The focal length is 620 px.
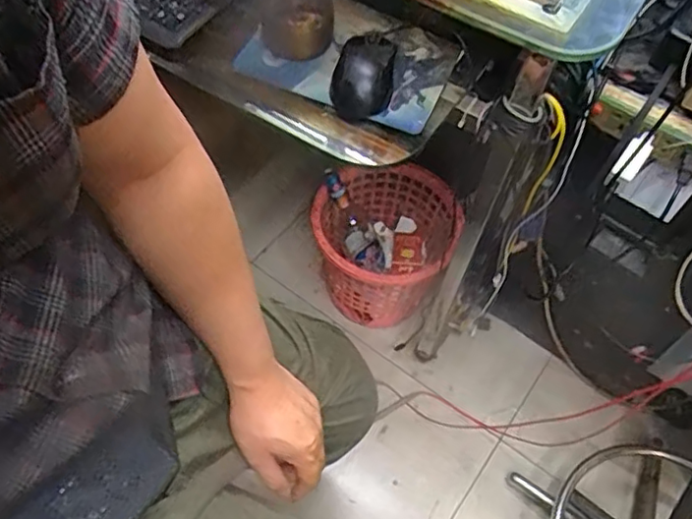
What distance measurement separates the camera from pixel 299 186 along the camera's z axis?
1308 millimetres

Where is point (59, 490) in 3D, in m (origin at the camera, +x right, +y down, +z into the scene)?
(-0.184, 0.148, 0.400)

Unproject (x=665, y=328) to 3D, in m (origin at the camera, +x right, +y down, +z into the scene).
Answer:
(0.501, 0.108, 0.972)

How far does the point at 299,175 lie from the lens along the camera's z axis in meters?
1.30

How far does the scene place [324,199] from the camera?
114.2 centimetres

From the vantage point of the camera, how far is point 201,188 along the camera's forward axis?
0.48 meters

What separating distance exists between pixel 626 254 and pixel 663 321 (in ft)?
0.42

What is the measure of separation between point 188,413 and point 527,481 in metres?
0.75

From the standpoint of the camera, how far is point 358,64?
654 millimetres

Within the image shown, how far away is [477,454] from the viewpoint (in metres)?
1.13

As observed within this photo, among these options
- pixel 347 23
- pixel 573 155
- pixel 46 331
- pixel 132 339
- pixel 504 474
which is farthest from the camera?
pixel 504 474

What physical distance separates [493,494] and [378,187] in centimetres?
60.5

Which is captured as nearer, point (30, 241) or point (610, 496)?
point (30, 241)

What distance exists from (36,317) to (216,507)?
0.857 feet

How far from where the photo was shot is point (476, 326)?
48.88 inches

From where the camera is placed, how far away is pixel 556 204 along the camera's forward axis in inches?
38.43

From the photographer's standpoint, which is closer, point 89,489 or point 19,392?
point 19,392

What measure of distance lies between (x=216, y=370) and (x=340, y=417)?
0.16m

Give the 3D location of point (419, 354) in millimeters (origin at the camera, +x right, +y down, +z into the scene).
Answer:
(144, 186, 1219)

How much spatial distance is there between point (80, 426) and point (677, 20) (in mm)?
722

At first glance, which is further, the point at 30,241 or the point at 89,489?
the point at 89,489

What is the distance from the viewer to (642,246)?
91.7 centimetres

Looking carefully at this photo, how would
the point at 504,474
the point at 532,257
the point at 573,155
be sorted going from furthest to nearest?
the point at 504,474 > the point at 532,257 > the point at 573,155
